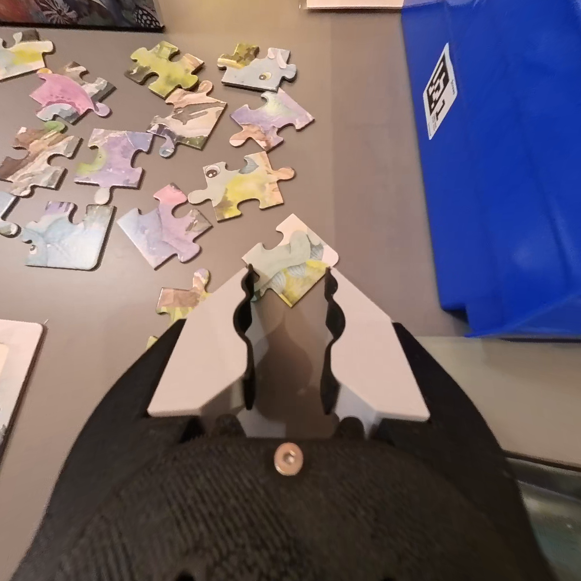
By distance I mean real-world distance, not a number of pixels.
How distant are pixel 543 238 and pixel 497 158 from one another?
0.043 m

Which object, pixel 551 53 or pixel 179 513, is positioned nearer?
pixel 179 513

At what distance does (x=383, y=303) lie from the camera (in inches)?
5.94

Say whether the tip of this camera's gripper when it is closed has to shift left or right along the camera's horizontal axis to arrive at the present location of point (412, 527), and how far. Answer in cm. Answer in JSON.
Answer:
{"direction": "right", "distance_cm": 2.1}

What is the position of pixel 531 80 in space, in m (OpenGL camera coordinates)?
(0.083, 0.072, -0.084)

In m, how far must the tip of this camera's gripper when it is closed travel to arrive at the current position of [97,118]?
0.191

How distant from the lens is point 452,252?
13.6 centimetres

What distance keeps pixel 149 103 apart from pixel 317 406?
0.251 metres

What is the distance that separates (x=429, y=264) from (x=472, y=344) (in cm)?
5.4

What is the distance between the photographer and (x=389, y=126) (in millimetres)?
185

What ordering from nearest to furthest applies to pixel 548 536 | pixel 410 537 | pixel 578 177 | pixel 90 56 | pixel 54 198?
pixel 410 537 < pixel 578 177 < pixel 548 536 < pixel 54 198 < pixel 90 56

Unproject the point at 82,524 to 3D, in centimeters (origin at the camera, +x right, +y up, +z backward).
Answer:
(-3.8, -4.2, -4.4)

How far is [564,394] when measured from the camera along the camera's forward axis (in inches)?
5.43

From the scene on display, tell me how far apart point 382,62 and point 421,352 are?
0.243 meters

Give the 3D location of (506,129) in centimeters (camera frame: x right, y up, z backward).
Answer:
(8.5, 6.3, -9.6)

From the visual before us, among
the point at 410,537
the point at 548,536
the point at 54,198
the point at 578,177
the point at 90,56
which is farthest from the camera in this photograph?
the point at 90,56

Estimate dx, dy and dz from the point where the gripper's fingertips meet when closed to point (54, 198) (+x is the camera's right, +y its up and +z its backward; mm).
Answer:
(-163, 49, -16)

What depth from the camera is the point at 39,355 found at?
14.2 centimetres

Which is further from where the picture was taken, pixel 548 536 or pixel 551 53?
pixel 548 536

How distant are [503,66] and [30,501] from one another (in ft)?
0.962

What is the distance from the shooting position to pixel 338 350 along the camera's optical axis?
80mm

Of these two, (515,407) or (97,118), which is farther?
(97,118)

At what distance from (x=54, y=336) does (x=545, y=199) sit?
0.239m

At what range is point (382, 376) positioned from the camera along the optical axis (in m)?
0.072

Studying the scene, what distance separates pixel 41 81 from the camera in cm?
19.4

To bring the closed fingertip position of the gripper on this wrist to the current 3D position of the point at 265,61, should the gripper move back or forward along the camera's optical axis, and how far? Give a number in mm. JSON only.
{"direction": "forward", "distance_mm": 46}

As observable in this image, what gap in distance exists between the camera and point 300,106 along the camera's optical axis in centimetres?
18.8
